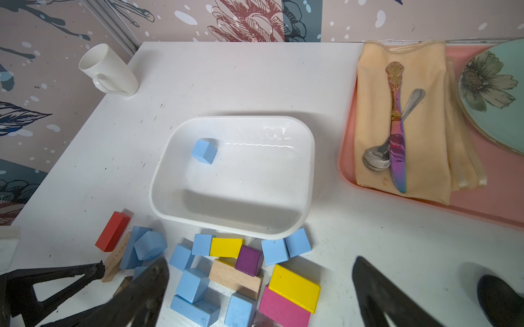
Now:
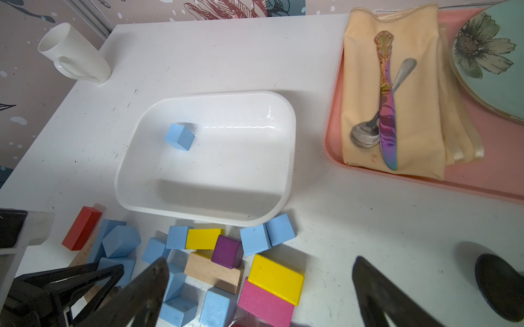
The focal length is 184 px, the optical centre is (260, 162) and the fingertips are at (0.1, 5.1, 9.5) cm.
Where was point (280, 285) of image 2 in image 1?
[298, 294]
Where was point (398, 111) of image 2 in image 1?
[407, 137]
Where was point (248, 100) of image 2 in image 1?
[270, 123]
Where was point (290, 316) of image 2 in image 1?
[307, 323]
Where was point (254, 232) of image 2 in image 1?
[274, 244]
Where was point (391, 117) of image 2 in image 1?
[401, 143]
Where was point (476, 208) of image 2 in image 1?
[479, 232]
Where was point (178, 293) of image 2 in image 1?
[202, 296]
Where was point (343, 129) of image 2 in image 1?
[356, 151]
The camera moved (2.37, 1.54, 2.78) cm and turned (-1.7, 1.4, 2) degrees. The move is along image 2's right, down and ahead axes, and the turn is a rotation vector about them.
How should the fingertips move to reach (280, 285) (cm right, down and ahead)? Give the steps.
Same point in image 1: (298, 294)
Lens distortion: small
Corrected for the turn = (298, 294) rotated by (1.7, -1.4, -2) degrees = (297, 284)
Shift in x = 297 - 280 = 17 px
Pixels from centre = 297 - 260 = 37 px
Depth = (focal length · move right - pixels from centre · move ahead) / shift = (184 · 2.37 - 37 · 2.78) / 17 = (436.08 - 102.86) / 17 = 333.22 / 17 = 19.6 cm
Right of the camera ≈ 2.2 cm
Down from the camera ≈ 12.3 cm
Offset = (right, down, depth) - fingertips = (2.2, 12.3, 19.6) - (0.1, 5.1, 9.5) = (2.1, 7.2, 10.1) cm
Would the fingertips close on that exact spot? no
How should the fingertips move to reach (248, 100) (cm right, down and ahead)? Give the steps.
Same point in image 1: (270, 123)
Lens distortion: small, but non-square pixels can throw off triangulation
Estimated depth ≈ 26.3 cm
Right of the camera ≈ -1.7 cm
Down from the camera ≈ -8.2 cm
Offset = (right, down, depth) - fingertips = (-1.7, -8.2, 26.3) - (0.1, 5.1, 9.5) = (-1.8, -13.3, 16.8) cm
Would the fingertips close on that exact spot? no
